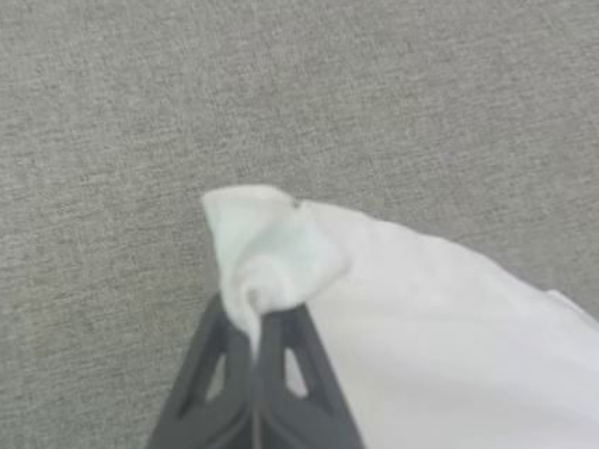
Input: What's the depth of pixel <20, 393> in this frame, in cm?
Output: 17.9 centimeters or so.
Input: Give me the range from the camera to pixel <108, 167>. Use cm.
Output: Approximately 20.7 centimeters.
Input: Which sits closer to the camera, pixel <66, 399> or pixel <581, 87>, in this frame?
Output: Looks like pixel <66, 399>.
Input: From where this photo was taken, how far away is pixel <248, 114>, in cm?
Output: I'd estimate 22.0 centimeters.
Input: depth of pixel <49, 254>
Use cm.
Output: Roughly 19.5 centimeters from the viewpoint.
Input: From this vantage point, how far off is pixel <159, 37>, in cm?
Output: Close to 22.8 centimeters.
